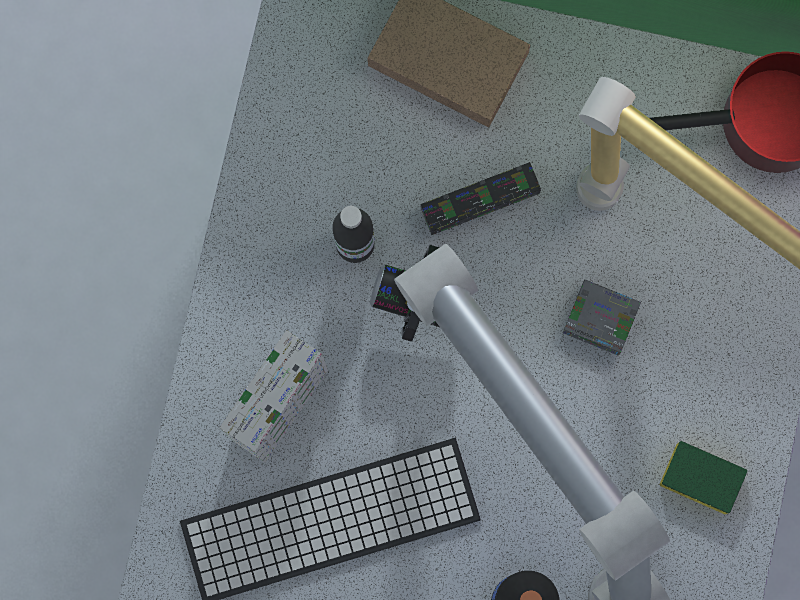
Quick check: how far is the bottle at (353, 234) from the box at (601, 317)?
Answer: around 41 centimetres
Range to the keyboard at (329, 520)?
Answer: around 327 centimetres
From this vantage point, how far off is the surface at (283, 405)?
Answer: around 310 centimetres
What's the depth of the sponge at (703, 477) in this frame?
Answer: around 325 centimetres
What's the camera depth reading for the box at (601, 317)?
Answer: around 329 centimetres
